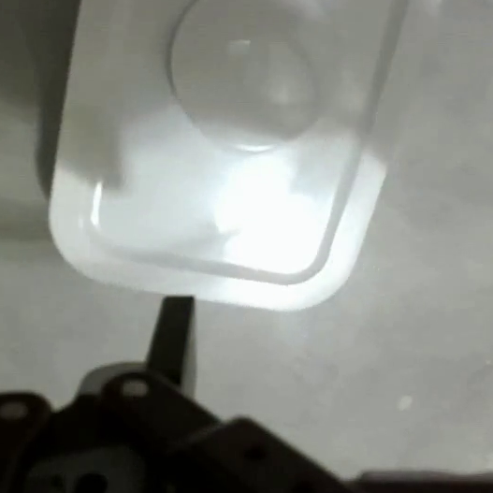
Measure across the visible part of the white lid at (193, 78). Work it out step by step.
Actual size ≈ 11.6 cm
Opposite edges: (72, 58), (402, 114)
Apparent size = √((402 - 72)² + (114 - 58)²) = 335 px
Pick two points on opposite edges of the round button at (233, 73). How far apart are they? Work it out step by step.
Actual size ≈ 5.8 cm
Opposite edges: (180, 104), (325, 21)
Apparent size = √((325 - 180)² + (104 - 21)²) = 167 px
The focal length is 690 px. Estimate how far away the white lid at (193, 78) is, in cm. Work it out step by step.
Distance from the camera = focal length · actual size / apparent size = 690 · 11.6 / 335 = 23.9 cm
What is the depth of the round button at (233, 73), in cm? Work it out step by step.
Distance from the camera = focal length · actual size / apparent size = 690 · 5.8 / 167 = 24.0 cm
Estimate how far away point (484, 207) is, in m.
0.277
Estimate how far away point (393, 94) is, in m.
0.241
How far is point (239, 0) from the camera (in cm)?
23.4
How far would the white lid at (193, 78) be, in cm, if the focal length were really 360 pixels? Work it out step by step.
Distance from the camera = focal length · actual size / apparent size = 360 · 11.6 / 335 = 12.5 cm
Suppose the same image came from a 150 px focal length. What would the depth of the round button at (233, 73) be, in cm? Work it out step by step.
Distance from the camera = focal length · actual size / apparent size = 150 · 5.8 / 167 = 5.2 cm
